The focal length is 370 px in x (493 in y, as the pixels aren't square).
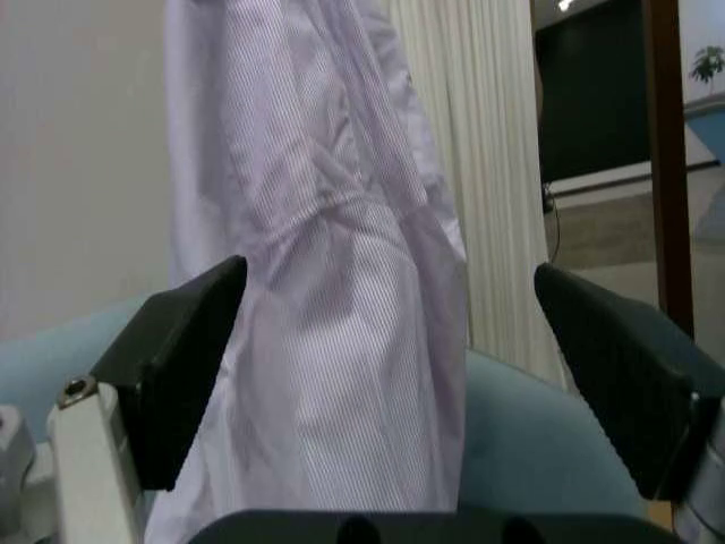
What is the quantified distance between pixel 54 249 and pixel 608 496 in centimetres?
74.6

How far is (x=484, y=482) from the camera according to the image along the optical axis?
432mm

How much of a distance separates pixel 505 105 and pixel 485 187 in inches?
5.19

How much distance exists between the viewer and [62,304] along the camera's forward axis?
20.90 inches

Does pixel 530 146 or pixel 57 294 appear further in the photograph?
pixel 530 146

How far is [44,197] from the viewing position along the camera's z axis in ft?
1.720

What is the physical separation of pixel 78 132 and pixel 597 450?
77.1 cm

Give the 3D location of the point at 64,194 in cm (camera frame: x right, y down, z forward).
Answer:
(-44.1, -8.9, 54.3)

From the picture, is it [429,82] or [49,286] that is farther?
[429,82]

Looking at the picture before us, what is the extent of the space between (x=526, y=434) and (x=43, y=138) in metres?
0.712

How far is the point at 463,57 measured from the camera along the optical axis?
2.595ft

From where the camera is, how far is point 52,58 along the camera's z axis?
545mm

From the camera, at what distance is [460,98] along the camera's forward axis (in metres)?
0.804

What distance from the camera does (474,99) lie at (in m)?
0.794

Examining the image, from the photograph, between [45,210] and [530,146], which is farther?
[530,146]

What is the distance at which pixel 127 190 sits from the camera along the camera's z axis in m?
0.617

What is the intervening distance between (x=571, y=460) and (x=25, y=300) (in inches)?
27.64

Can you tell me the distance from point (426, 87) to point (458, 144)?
12.1 cm

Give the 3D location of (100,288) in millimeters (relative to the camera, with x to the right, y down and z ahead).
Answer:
(-407, 17, 572)

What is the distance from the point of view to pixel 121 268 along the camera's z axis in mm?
600

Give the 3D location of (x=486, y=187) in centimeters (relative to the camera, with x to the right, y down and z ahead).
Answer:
(27.9, -14.2, 80.5)
